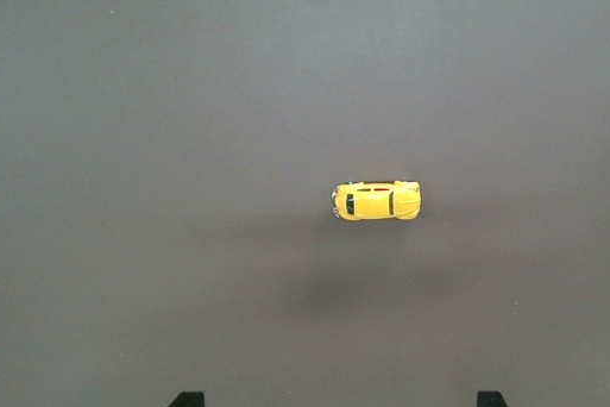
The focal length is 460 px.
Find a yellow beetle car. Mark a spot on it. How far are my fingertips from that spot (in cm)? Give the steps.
Where the fingertips would meet: pixel (342, 398), depth ≈ 16.4 cm
Yellow beetle car: pixel (358, 200), depth ≈ 55.6 cm
Ahead = object depth - fingertip depth = 55.6 - 16.4 = 39.2 cm
Right of the fingertips ≈ -0.5 cm
Down from the fingertips ≈ -9.1 cm
Straight-line distance = √(ahead² + right² + down²) = √(39.2² + (-0.5)² + (-9.1)²) = 40.2 cm
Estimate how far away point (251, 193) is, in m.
0.58
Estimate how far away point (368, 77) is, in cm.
55.2
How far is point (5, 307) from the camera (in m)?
0.62
